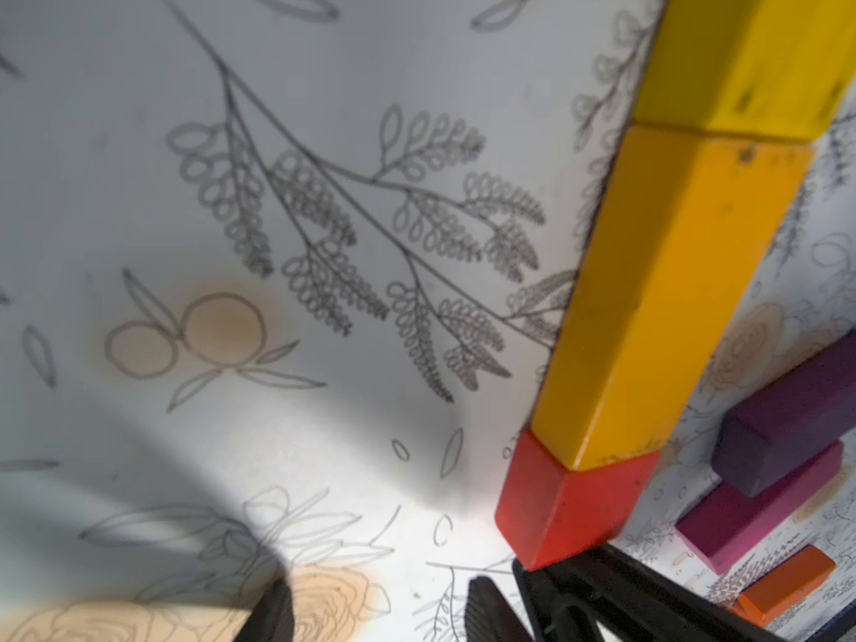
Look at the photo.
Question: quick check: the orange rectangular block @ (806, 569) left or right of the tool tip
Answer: Right, no doubt.

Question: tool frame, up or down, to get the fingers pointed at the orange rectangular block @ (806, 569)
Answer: The gripper should go down.

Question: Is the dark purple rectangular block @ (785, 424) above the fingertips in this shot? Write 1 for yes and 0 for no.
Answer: 1.

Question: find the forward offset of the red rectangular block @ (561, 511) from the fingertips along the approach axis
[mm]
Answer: 8 mm more.

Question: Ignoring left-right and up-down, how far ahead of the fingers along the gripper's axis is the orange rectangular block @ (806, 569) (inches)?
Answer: Around 4.7 in forward.

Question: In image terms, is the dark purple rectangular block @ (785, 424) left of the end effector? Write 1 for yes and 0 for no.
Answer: 0

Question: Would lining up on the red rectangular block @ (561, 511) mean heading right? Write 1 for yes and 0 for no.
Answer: 1

